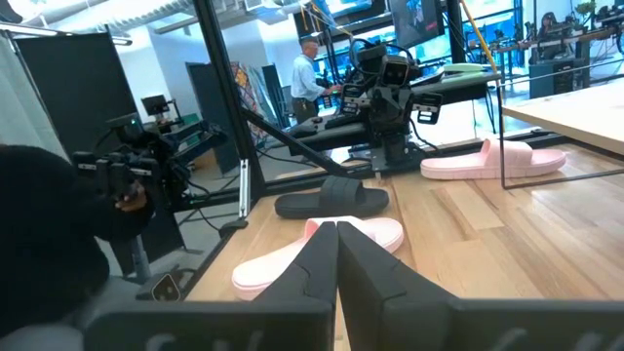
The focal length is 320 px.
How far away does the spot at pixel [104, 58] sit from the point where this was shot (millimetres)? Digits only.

1948

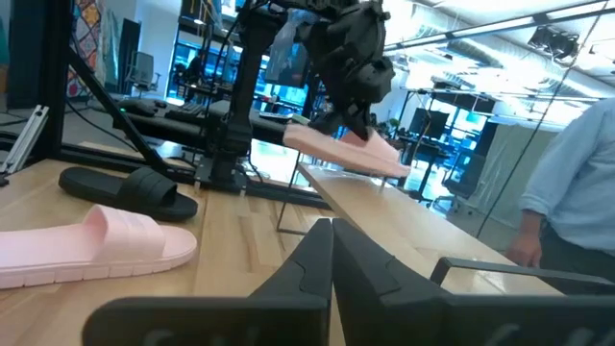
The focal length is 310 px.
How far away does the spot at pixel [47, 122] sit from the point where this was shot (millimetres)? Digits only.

621

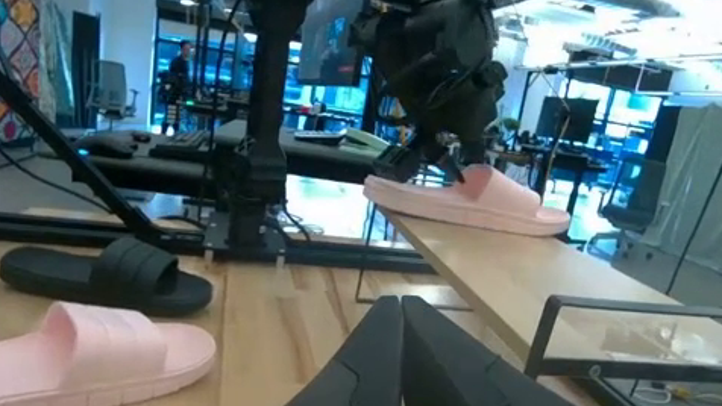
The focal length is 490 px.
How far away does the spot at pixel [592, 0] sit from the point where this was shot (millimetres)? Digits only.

4394

